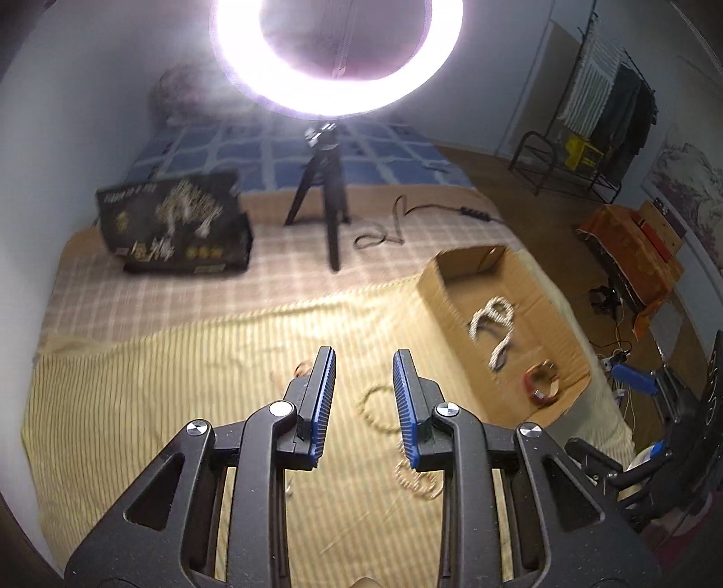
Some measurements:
the spot at pixel column 483, row 65 depth (from camera) (cm)	128
the spot at pixel column 314, row 495 camera distance (cm)	21
deeper object, the spot at pixel column 540, row 135 vs the spot at pixel column 481, row 125	spot at pixel column 481, row 125
range to the spot at pixel column 325, row 501 (cm)	21
